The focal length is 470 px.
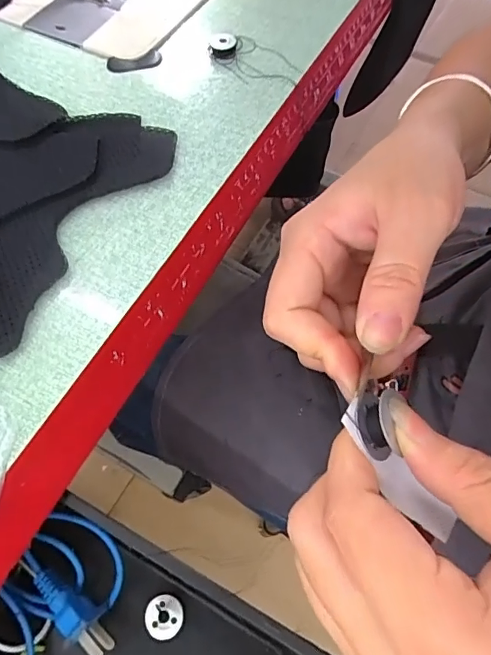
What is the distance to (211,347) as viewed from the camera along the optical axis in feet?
1.606

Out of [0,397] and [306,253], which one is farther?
[0,397]

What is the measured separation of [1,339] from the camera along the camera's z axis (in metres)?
0.247

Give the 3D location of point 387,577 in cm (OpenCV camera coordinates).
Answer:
(3.5, 6.2, 12.2)

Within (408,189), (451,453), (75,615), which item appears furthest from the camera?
(75,615)

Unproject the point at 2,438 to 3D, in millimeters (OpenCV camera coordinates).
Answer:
(-119, 54, 228)

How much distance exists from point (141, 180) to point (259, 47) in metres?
0.162

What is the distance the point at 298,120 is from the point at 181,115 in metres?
0.093

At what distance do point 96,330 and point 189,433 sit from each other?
0.702 ft

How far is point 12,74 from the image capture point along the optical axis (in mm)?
345

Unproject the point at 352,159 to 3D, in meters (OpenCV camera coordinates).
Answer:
(0.315, -0.501, 1.406)

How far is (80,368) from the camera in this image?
247mm

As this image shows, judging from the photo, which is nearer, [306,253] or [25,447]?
[306,253]

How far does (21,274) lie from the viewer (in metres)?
0.264

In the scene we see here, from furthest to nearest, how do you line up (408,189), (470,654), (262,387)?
(262,387), (408,189), (470,654)

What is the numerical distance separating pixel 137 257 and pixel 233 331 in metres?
0.247

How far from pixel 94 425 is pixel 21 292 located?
8.5cm

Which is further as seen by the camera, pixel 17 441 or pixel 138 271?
pixel 138 271

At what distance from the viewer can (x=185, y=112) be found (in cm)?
33.7

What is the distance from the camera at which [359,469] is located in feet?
0.470

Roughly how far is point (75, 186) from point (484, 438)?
29.1 cm

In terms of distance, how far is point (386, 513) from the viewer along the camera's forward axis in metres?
0.131

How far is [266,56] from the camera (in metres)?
0.362
